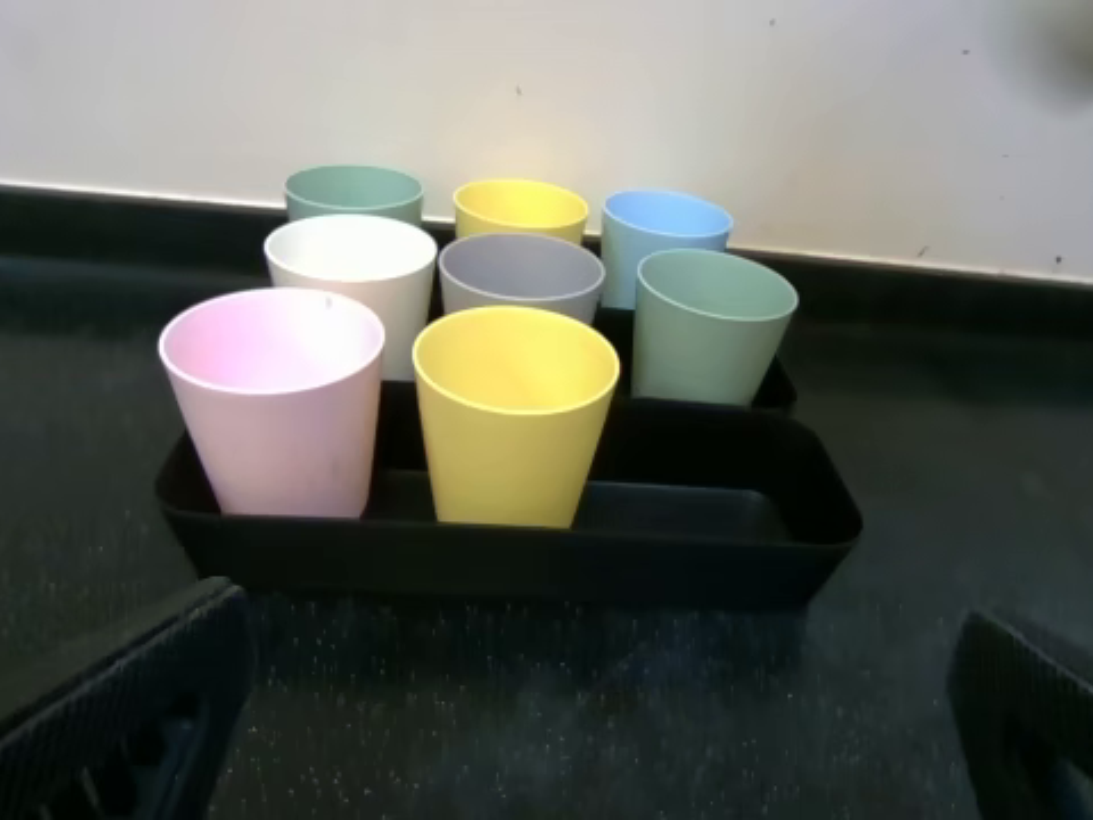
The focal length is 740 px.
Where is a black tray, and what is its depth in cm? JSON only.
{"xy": [718, 488], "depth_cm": 36.1}
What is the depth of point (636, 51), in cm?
44.9
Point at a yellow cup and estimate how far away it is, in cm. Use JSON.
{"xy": [515, 363], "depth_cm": 31.5}
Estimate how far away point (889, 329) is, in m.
0.546
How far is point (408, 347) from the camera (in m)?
0.350
